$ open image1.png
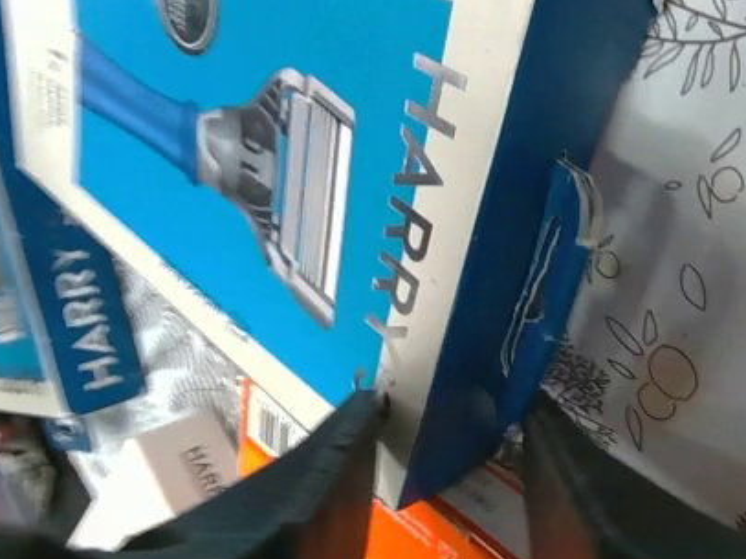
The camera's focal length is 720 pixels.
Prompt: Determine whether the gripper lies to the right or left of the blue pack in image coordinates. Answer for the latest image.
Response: right

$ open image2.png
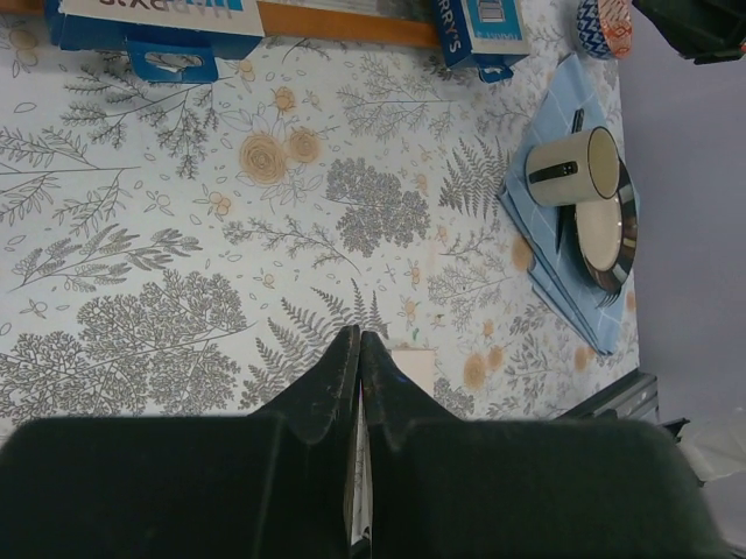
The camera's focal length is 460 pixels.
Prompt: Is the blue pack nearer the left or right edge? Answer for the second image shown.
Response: left

